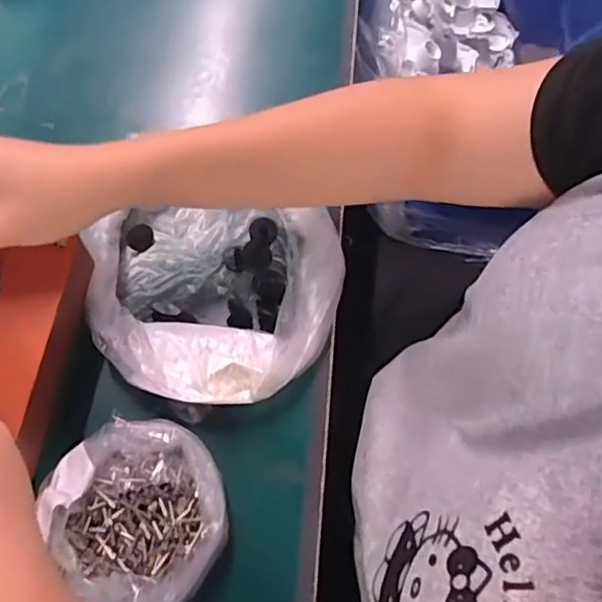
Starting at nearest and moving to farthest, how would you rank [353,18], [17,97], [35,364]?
[35,364] < [17,97] < [353,18]

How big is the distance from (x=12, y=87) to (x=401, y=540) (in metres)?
0.431

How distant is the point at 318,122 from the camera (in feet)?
1.126

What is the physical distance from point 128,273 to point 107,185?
11.4 centimetres

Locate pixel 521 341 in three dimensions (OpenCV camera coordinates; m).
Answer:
(0.100, 0.017, 0.289)

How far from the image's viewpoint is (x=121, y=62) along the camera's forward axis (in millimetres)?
459

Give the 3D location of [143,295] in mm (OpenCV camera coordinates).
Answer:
(-111, -5, 398)

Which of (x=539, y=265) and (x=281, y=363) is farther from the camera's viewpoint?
(x=281, y=363)

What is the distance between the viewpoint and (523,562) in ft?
0.812

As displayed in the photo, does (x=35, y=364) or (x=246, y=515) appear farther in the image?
(x=246, y=515)

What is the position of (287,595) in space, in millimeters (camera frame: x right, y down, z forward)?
(-11, 162, 350)

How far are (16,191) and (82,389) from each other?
13.6cm

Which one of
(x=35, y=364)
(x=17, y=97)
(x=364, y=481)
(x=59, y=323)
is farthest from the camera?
(x=17, y=97)

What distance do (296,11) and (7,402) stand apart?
39.1 centimetres

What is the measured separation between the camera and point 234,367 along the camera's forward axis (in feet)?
1.171

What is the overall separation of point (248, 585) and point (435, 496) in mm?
121

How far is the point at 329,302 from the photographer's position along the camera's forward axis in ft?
1.274

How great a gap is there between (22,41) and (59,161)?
0.261 metres

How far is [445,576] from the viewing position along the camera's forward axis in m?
0.265

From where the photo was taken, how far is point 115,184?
0.302 metres

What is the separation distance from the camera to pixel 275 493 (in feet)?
1.195

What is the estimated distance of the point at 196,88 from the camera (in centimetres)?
45.8
